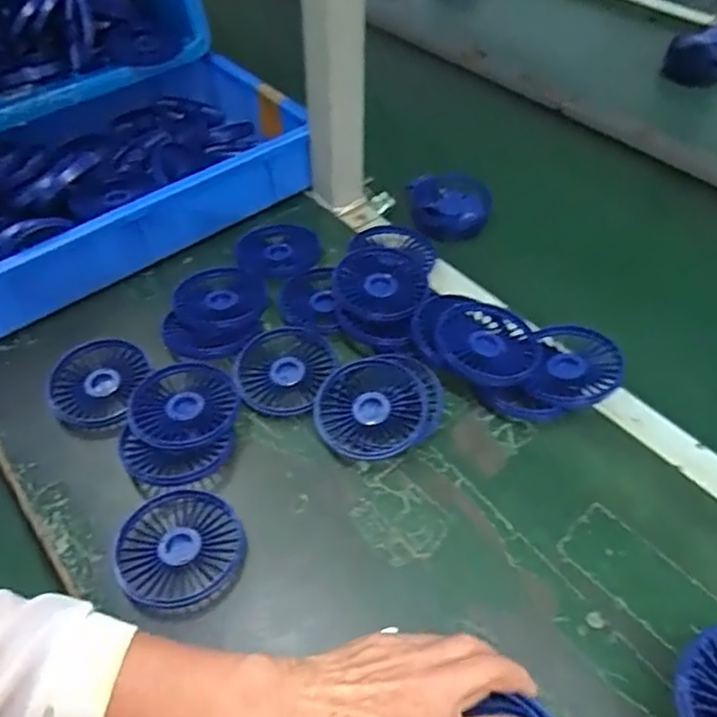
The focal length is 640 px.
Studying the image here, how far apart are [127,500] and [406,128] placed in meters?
0.632

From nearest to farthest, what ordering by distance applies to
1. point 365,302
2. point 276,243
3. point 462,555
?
point 462,555 < point 365,302 < point 276,243

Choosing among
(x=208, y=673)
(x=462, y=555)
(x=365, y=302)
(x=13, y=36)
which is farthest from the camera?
(x=13, y=36)

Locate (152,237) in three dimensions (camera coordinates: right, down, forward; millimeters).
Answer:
(-203, -119, 627)

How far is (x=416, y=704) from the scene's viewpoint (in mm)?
338

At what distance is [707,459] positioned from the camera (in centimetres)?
49.9

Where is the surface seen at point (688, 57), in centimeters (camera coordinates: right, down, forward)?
(47.3, -43.1, 91.3)

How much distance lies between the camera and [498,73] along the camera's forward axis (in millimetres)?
941

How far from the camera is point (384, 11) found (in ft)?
4.030

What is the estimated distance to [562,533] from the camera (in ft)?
1.495

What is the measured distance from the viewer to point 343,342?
0.577m

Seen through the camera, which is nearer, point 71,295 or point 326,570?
point 326,570

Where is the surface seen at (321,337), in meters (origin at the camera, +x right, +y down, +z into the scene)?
(-0.034, -0.019, 0.580)

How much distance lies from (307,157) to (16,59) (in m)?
0.375

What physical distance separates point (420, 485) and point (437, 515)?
1.04 inches

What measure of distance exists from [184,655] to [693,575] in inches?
13.28

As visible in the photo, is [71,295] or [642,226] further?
[642,226]

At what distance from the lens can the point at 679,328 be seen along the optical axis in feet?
2.405

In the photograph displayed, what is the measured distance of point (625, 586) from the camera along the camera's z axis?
0.432 meters

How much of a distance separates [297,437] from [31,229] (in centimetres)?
31.0

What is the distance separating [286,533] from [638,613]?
0.246 m

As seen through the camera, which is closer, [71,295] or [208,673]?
[208,673]

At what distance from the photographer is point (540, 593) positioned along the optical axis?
431mm
